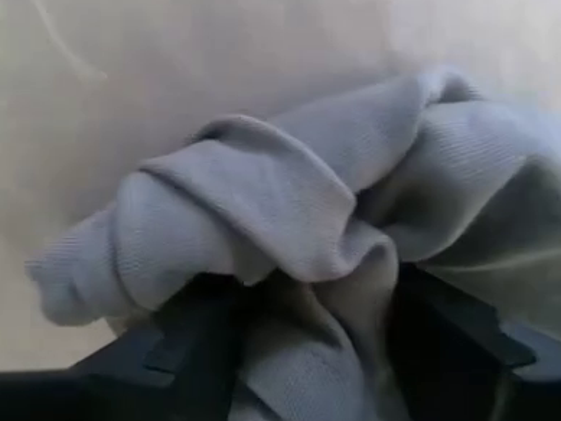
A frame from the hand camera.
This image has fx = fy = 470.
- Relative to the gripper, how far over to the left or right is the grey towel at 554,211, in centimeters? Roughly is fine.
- right: 4 cm
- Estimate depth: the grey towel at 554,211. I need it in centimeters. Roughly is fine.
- 8 cm
